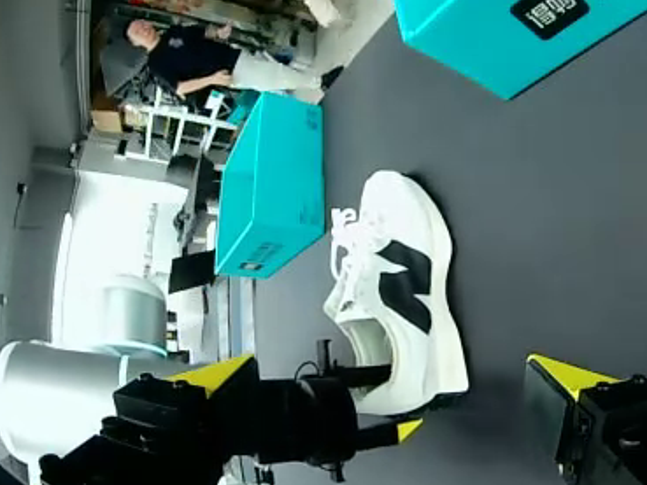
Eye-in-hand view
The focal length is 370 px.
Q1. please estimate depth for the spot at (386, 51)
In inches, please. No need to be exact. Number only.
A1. 22

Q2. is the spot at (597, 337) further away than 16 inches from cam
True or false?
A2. false

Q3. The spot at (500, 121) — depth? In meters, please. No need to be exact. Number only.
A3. 0.34

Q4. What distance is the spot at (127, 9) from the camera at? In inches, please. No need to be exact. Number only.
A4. 96

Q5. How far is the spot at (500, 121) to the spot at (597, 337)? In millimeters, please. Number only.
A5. 238

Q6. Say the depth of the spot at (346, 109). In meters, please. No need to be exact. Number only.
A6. 0.67

